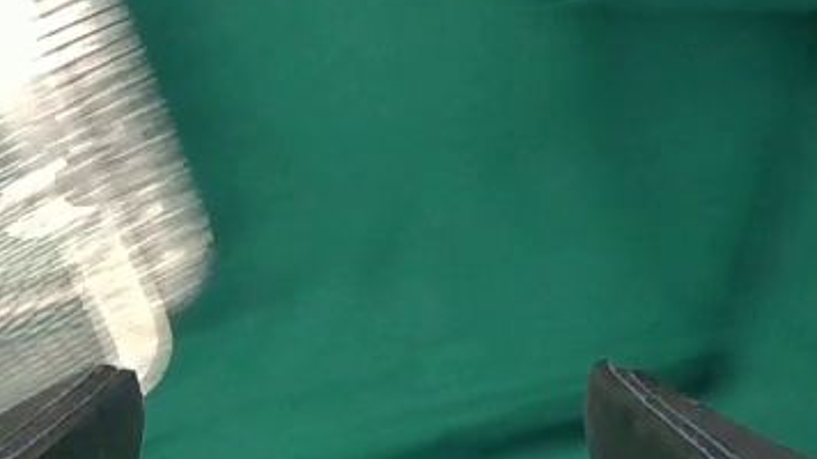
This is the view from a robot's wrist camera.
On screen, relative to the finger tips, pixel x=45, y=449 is lower.
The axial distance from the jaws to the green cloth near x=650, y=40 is 5.2 inches.
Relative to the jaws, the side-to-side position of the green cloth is 3.3 inches right.
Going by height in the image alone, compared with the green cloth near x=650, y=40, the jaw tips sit lower.
